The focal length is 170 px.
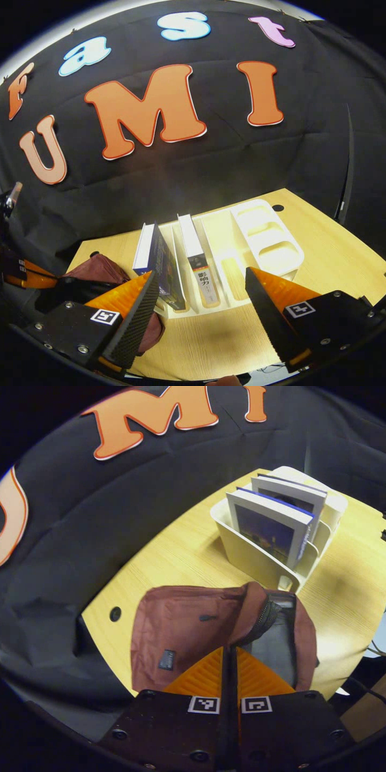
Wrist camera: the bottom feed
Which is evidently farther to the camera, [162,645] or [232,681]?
[162,645]

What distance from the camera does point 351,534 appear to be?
1.288 feet

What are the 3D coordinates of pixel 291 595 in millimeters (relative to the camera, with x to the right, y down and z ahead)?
(203, 37, 312)

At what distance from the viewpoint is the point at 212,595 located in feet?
1.30

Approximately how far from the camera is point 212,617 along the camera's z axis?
372 mm

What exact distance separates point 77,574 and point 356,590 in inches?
32.21

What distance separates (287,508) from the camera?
220mm

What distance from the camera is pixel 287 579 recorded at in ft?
0.98

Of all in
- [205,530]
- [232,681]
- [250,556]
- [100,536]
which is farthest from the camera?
[205,530]

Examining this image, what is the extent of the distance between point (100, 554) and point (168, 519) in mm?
277

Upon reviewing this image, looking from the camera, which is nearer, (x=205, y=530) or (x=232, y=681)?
(x=232, y=681)

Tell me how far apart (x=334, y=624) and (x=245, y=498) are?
392 millimetres

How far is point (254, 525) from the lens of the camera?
0.980 feet

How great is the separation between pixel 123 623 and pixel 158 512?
41.7cm

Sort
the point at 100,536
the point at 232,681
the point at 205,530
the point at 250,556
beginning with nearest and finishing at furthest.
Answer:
the point at 232,681, the point at 250,556, the point at 100,536, the point at 205,530

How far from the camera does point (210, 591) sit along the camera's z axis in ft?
1.31

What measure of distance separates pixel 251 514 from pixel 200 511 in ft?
1.27

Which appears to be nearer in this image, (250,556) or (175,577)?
(250,556)

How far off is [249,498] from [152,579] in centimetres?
38.7

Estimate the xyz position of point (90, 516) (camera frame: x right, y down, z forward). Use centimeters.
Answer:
(-27.3, -18.1, 35.8)

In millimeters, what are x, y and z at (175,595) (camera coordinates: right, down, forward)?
(-45, 45, 421)

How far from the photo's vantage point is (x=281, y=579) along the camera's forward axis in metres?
0.32

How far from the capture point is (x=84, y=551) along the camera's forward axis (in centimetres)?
41.6
